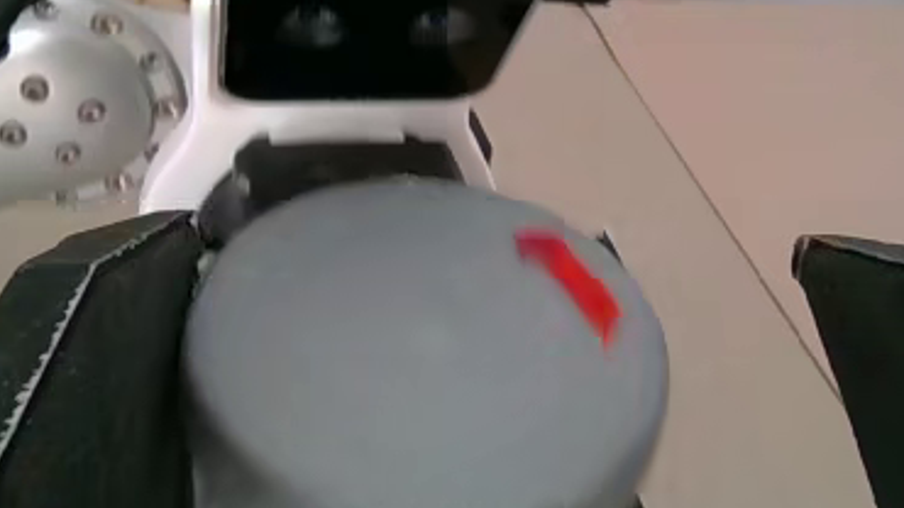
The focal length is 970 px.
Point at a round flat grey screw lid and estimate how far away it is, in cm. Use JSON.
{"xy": [426, 360], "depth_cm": 8.8}
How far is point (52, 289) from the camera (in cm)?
7.2
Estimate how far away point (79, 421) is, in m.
0.067
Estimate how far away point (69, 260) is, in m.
0.076
